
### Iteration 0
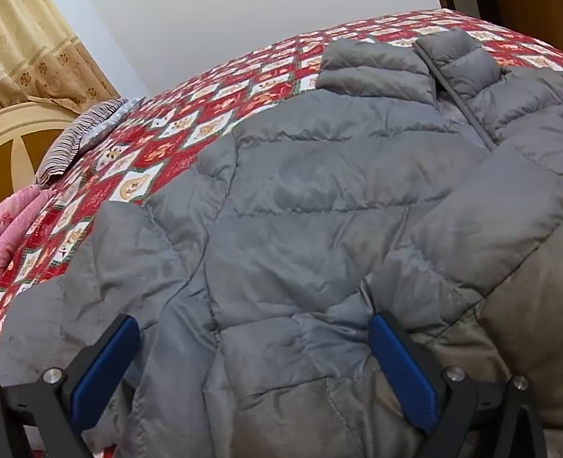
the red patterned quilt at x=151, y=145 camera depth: 436mm
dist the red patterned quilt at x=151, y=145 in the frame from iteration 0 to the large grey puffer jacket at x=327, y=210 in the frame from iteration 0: 420mm

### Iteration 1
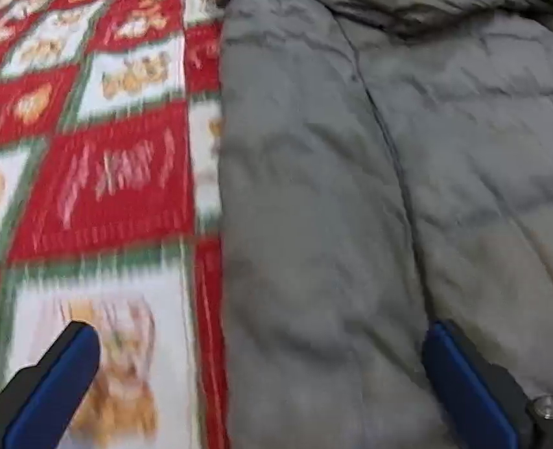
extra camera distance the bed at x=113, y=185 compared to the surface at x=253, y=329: 70mm
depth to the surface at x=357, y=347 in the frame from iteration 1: 102mm
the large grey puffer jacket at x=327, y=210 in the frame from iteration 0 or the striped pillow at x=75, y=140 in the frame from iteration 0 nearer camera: the large grey puffer jacket
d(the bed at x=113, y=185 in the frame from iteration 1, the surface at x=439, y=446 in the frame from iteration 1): 170mm
